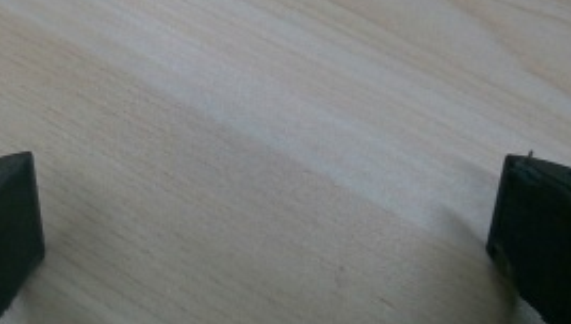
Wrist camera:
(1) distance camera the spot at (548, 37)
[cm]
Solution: 13.3 centimeters
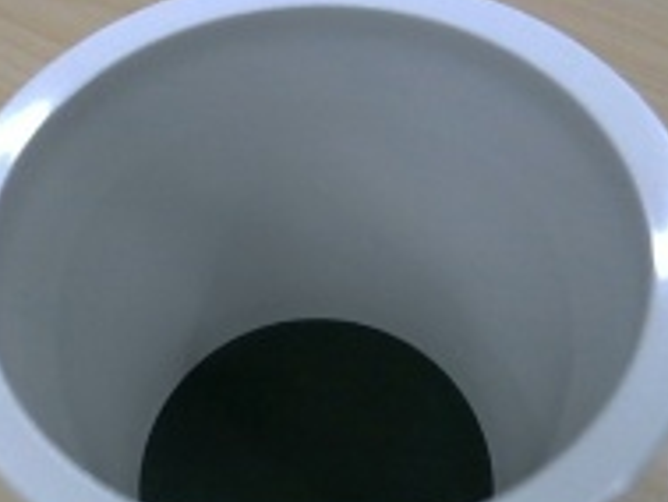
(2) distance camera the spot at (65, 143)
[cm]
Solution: 10.4 centimeters
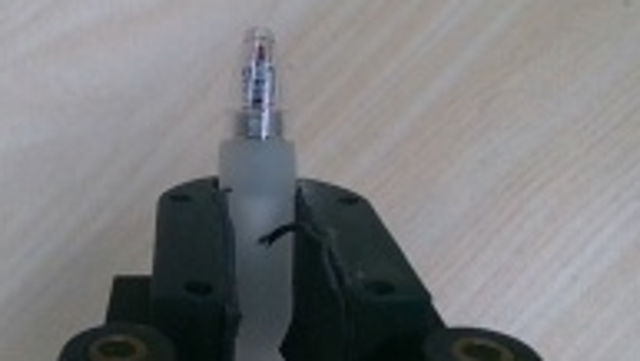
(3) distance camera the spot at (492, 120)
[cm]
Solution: 18.1 centimeters
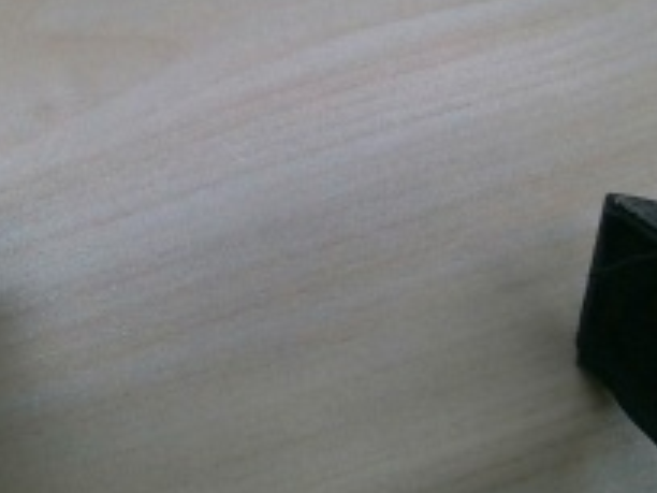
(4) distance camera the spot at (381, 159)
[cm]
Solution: 11.6 centimeters
